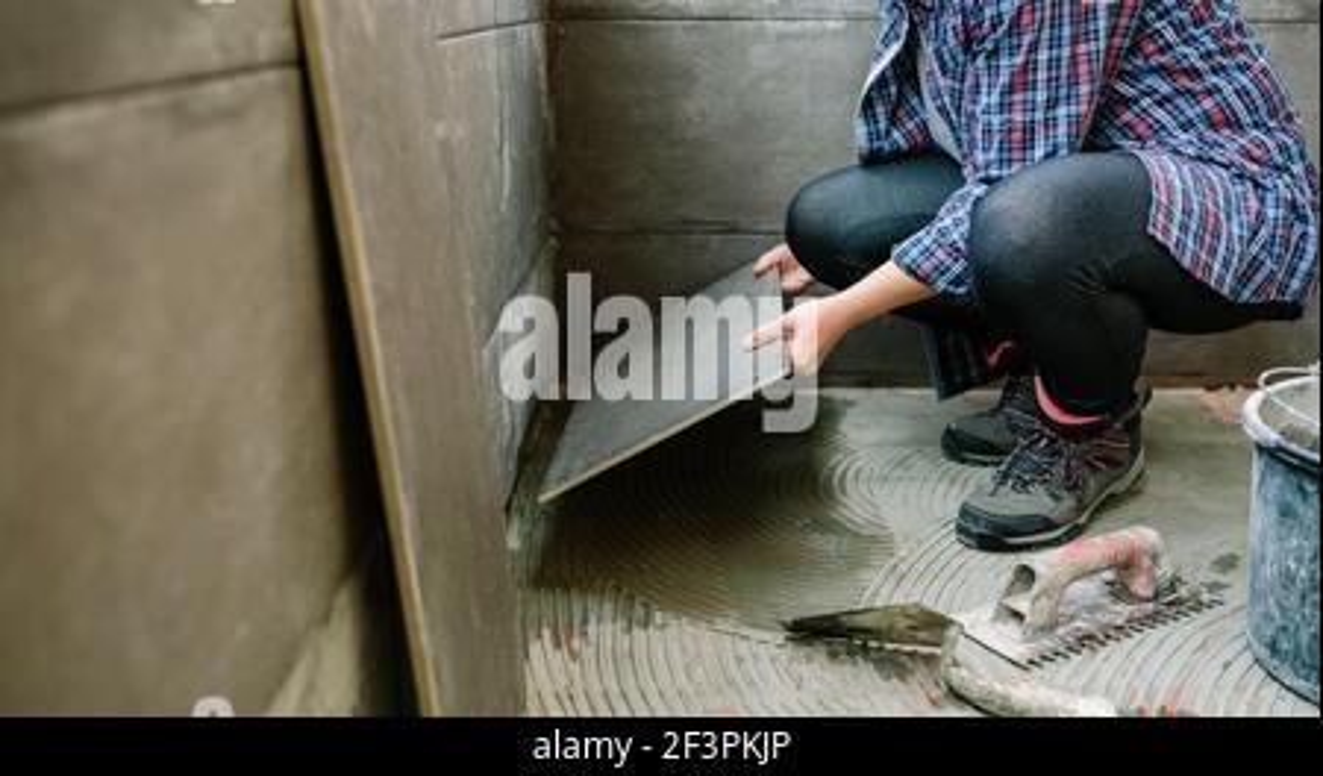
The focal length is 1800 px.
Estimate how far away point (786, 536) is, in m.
2.138
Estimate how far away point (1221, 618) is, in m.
1.918
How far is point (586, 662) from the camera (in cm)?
187.1
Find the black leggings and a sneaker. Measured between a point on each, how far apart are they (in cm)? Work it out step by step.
Black leggings: at (1033, 266), depth ~ 198.5 cm
Sneaker: at (1053, 486), depth ~ 210.5 cm
Difference across the image ~ 25.4 cm
Depth difference = 210.5 - 198.5 = 12.0 cm
Straight-line distance = sqrt(difference across the image**2 + depth difference**2) = sqrt(25.4**2 + 12.0**2) = 28.1 cm
